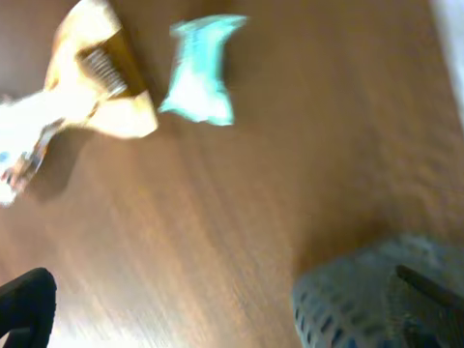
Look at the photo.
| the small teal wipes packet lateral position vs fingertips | Left by 37 millimeters |
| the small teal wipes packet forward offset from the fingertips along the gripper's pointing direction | 276 millimeters |
